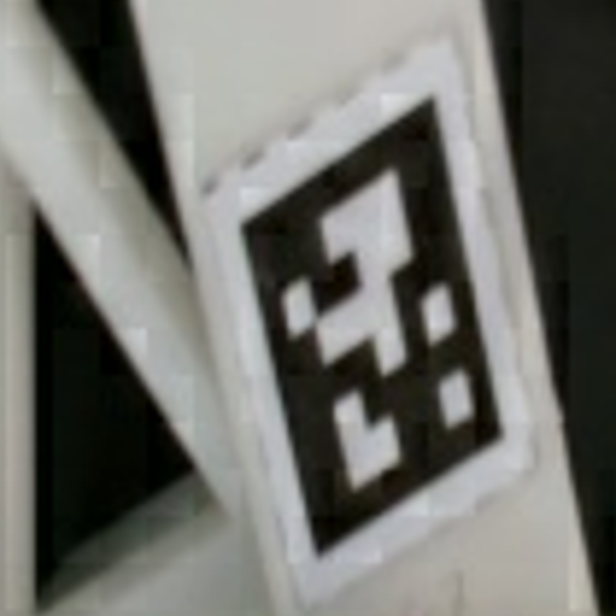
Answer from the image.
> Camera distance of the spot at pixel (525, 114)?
Around 7.0 inches.
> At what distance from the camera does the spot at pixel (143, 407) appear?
Around 7.7 inches.
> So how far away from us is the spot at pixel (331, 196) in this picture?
Around 3.8 inches.
